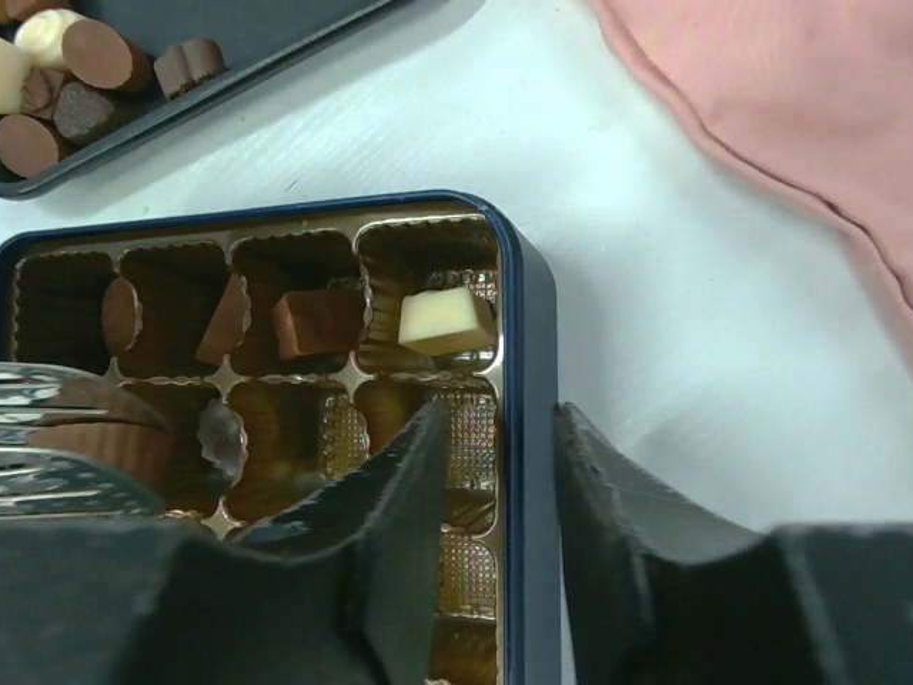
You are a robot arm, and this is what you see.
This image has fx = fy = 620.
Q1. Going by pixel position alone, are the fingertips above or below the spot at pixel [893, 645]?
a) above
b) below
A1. a) above

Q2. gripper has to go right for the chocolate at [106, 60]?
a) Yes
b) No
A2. b) No

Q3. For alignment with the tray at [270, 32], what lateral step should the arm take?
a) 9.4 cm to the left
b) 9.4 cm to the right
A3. a) 9.4 cm to the left

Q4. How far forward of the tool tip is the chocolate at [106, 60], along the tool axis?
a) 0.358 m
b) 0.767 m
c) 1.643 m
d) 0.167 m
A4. d) 0.167 m

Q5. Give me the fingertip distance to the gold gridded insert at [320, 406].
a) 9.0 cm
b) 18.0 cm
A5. a) 9.0 cm

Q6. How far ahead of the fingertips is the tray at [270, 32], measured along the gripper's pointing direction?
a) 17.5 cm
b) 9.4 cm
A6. a) 17.5 cm

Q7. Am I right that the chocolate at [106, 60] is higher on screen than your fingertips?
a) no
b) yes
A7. b) yes

